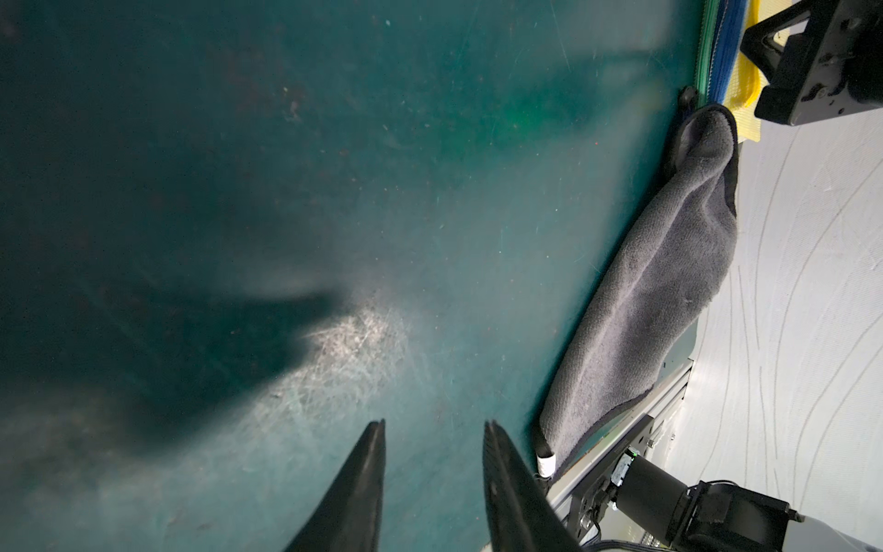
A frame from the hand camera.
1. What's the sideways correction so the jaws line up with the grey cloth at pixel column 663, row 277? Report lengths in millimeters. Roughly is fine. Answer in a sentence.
Taken left-right from the claw, the grey cloth at pixel column 663, row 277 is located 197 millimetres to the right.
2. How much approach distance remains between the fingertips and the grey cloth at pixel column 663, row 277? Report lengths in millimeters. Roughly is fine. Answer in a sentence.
Looking down the gripper's axis, the fingertips are behind the grey cloth at pixel column 663, row 277 by 177 millimetres.
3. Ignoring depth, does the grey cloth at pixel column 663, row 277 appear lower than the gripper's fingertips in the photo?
No.
